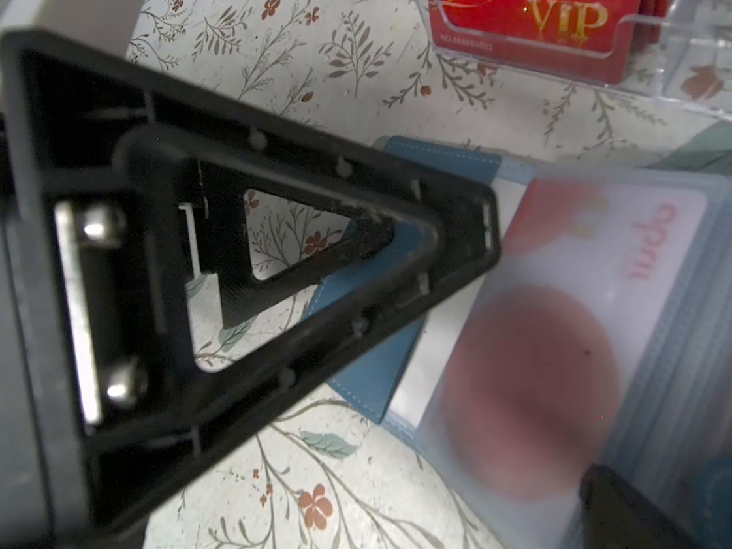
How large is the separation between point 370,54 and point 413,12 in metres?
0.029

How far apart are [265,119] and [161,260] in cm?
2.6

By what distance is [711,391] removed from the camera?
98 mm

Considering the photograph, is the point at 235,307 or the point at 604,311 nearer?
the point at 604,311

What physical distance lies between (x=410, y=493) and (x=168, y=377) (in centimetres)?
11.7

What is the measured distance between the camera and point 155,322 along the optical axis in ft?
0.224

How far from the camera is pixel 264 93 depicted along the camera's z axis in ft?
0.867

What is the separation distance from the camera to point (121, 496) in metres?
0.065

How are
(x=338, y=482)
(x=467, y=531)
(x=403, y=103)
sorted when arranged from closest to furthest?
(x=467, y=531) → (x=338, y=482) → (x=403, y=103)

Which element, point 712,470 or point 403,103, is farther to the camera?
point 403,103

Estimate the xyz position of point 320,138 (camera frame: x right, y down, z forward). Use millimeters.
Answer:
(-8, -22, 73)

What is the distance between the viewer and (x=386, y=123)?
207 millimetres

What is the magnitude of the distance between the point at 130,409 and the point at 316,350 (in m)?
0.029

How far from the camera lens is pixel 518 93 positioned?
0.173 m

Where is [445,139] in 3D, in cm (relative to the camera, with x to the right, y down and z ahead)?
(3.4, -5.6, 18.7)

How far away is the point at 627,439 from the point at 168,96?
0.366ft

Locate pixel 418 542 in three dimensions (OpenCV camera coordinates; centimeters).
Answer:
(1.8, 8.4, 15.6)

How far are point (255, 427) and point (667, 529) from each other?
0.069 m

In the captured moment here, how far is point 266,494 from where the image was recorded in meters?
0.193

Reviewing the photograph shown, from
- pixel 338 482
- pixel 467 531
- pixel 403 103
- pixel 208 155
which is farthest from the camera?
pixel 403 103

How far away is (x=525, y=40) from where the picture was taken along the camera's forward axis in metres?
0.159

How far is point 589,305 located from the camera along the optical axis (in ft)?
0.370

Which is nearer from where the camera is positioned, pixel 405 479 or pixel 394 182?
pixel 394 182
